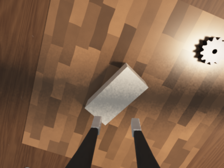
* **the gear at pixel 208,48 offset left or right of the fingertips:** right by 14.3 cm
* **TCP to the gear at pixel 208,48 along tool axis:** 12.1 cm
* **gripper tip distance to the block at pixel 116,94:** 9.5 cm
